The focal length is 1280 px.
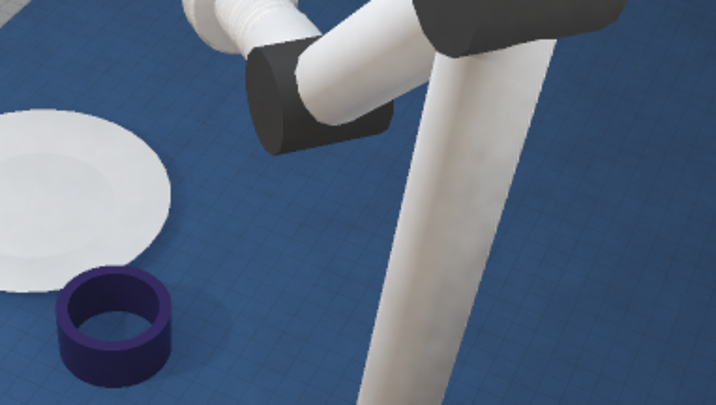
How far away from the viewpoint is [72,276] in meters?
1.107

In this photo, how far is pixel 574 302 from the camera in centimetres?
116.6

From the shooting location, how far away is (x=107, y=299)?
1.088m

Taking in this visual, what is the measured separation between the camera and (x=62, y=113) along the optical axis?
126.6cm

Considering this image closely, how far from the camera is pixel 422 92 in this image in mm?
1371

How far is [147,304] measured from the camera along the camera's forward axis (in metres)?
1.083

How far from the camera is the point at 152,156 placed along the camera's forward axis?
4.042 ft

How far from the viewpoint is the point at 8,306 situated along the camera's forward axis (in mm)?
1092
